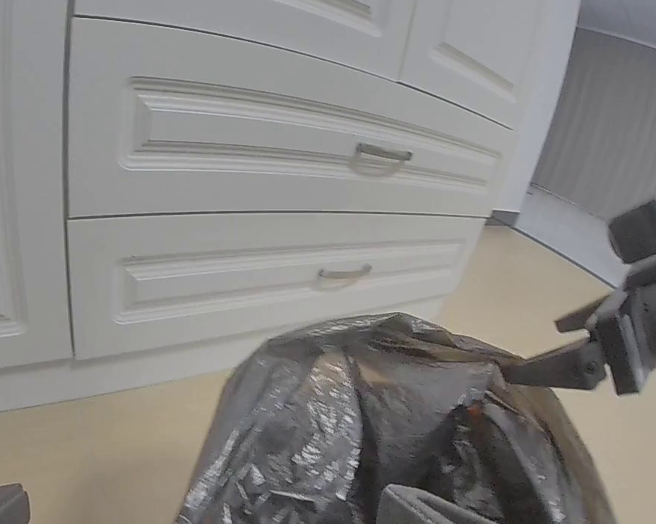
Tell me the distance from the viewpoint to the spot at (454,224). I need it in cm. Answer in JSON. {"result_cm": 77.5}
Tell me the distance from the viewpoint to the spot at (457,27). I need it in cm. Answer in JSON. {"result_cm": 54.4}
Tell me the distance from the viewpoint to the spot at (52,319). I need it in cm. Answer in JSON. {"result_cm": 34.0}
Tell me the distance from the viewpoint to the spot at (493,186). I need it in cm. Answer in JSON. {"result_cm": 80.7}
Tell me the distance from the viewpoint to the spot at (529,272). I need it in cm. Answer in JSON. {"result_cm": 165.4}
Tell me the distance from the viewpoint to the spot at (78,323). I need it in cm. Answer in JSON. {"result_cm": 36.3}
Estimate how far from the lens the spot at (365,28) is. I need it in cm. Answer in JSON. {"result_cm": 44.1}
